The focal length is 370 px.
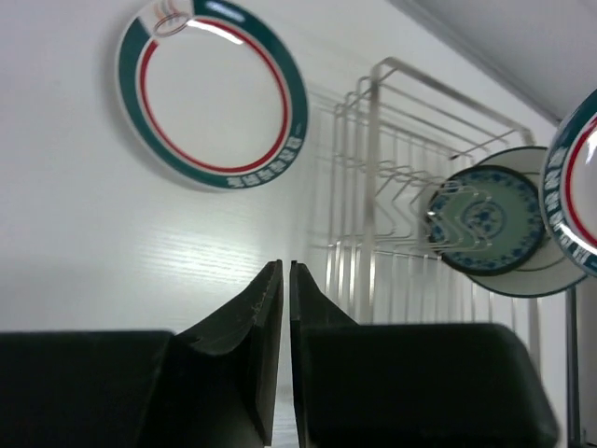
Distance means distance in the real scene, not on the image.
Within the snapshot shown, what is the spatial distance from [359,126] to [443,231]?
18.8 centimetres

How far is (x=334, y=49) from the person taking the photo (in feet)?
1.543

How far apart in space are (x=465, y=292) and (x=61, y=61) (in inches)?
23.11

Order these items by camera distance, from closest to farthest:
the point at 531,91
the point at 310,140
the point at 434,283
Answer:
1. the point at 310,140
2. the point at 434,283
3. the point at 531,91

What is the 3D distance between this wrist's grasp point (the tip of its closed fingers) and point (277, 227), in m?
0.254

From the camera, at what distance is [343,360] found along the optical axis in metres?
0.036

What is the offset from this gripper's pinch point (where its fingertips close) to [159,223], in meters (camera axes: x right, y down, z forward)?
(-0.124, -0.019, 0.186)

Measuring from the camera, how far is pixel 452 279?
56.2 cm

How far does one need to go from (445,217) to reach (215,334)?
0.492 metres

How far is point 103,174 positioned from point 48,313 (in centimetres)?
12.0

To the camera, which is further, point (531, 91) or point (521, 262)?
point (531, 91)

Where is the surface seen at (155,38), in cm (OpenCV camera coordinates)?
(-13.9, -17.6, 34.4)

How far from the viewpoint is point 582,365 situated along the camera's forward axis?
88.7cm

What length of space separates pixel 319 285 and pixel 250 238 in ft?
0.335

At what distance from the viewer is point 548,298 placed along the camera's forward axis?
72.4 centimetres

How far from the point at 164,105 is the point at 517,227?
439 mm

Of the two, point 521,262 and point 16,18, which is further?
point 521,262

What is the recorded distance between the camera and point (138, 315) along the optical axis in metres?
0.318

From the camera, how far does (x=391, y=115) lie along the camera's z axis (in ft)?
1.697

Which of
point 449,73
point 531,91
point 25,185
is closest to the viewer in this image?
point 25,185

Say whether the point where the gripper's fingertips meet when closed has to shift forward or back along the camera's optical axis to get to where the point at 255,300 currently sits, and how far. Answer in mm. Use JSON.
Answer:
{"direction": "back", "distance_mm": 48}

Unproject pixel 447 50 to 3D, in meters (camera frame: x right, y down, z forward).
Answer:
(0.245, -0.293, 0.613)

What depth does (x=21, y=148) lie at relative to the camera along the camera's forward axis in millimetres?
283

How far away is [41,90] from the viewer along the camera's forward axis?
294 mm

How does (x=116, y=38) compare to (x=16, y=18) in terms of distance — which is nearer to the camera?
(x=16, y=18)

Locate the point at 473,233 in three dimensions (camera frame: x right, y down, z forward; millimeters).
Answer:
(232, 13, 494)

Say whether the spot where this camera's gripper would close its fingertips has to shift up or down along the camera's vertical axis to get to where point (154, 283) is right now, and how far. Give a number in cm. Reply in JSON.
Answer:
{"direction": "down", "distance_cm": 3.4}
